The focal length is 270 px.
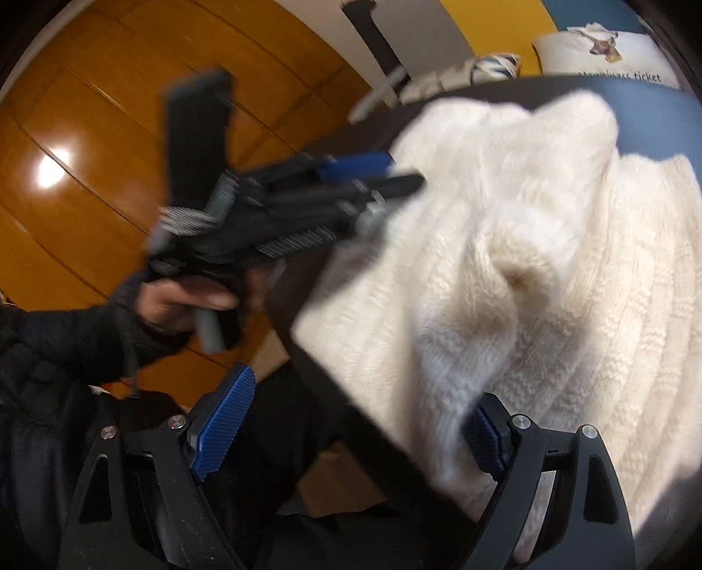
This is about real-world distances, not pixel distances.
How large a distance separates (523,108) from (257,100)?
4.748ft

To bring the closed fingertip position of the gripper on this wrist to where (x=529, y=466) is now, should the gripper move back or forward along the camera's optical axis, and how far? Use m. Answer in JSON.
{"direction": "back", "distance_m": 0.078}

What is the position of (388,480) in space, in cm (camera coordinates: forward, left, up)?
(14.6, -2.7, -12.2)

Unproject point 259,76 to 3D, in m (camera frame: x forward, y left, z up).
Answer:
(1.121, 0.510, 1.257)

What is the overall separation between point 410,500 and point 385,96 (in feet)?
4.565

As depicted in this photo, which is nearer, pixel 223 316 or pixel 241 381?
pixel 241 381

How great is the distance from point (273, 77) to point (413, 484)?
1784mm

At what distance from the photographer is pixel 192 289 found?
18.8cm

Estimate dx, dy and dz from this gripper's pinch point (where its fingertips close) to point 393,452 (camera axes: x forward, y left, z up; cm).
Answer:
(2.7, -2.9, -6.8)

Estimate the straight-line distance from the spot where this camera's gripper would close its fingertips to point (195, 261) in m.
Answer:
0.132

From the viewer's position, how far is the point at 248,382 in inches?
4.26

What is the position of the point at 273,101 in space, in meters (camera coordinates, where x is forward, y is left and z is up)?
(1.213, 0.421, 1.098)

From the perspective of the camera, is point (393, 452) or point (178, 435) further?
point (393, 452)

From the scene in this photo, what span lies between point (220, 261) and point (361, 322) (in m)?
0.106

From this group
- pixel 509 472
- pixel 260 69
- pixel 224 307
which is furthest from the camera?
pixel 260 69

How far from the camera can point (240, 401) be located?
98mm

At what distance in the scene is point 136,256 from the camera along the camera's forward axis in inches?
41.79

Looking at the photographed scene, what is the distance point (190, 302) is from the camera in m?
0.193

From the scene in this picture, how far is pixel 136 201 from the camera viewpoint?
39.01 inches

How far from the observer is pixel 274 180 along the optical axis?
0.231 metres

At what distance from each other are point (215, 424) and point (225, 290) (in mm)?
141

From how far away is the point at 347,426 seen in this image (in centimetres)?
19.2

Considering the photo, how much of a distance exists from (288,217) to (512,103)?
1.250ft

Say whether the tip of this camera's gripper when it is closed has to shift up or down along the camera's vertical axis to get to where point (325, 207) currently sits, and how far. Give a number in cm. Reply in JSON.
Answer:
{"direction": "up", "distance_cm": 9.2}

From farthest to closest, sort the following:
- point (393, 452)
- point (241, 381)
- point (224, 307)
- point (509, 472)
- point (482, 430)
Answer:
point (224, 307) > point (393, 452) > point (241, 381) > point (482, 430) > point (509, 472)

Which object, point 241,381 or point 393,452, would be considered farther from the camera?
point 393,452

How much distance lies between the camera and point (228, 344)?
0.818 feet
